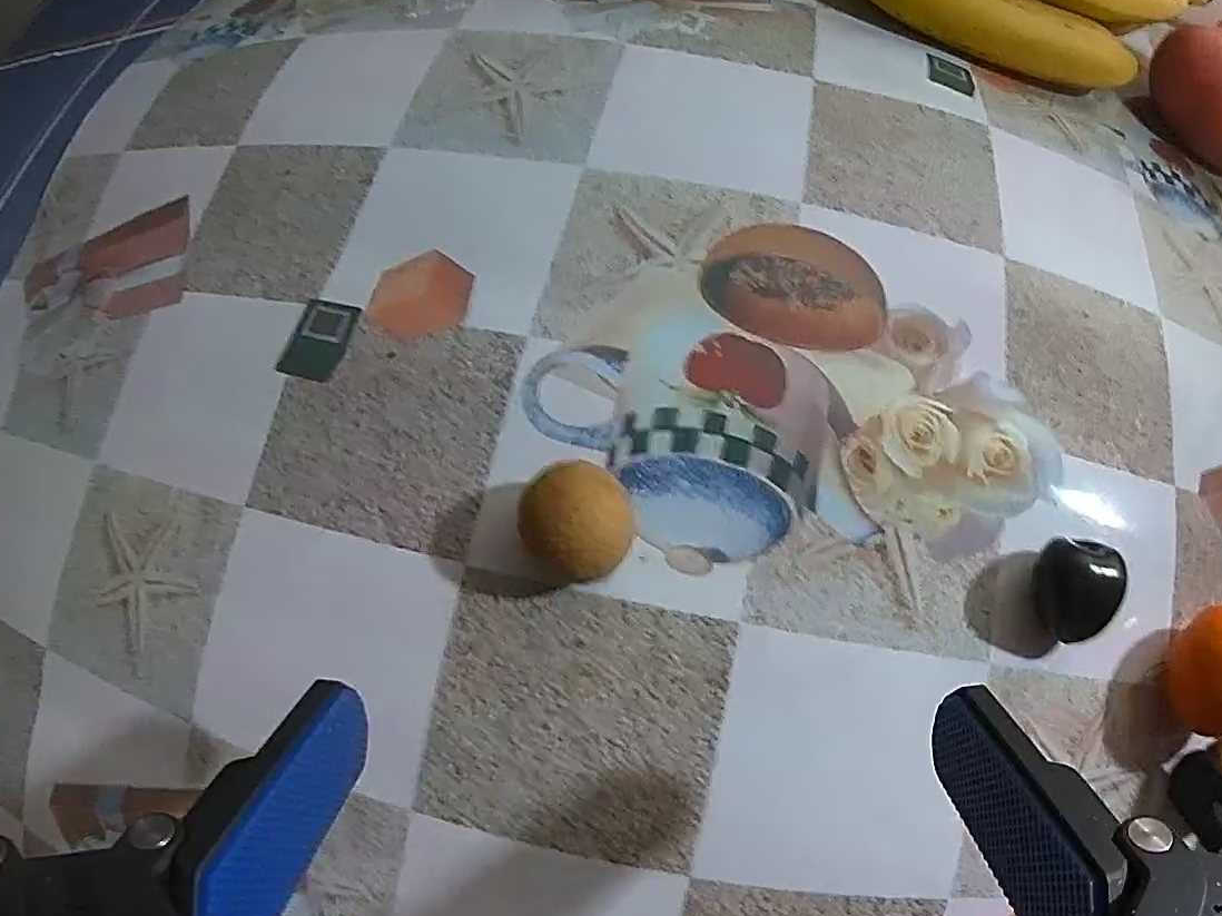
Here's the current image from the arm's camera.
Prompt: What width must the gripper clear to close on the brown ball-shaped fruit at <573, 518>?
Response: 2.6 cm

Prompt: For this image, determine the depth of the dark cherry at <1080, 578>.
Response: 14.1 cm

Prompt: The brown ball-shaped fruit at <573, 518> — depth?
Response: 14.2 cm

